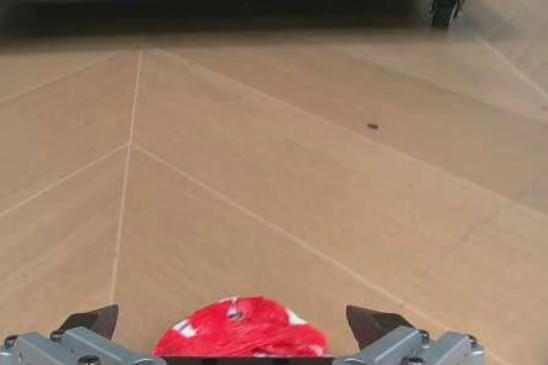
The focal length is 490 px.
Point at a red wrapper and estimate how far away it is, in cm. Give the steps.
Pixel: (240, 329)
Endpoints: (169, 328), (315, 327)
Span in pixels = √((315 - 169)² + (328 - 327)²) = 146 px
Physical span ≈ 7.4 cm
Distance from the camera = focal length · physical span / span in pixels = 490 · 7.4 / 146 = 24.8 cm
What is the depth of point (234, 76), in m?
0.501
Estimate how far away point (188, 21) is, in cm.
60.3
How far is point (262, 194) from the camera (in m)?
0.365
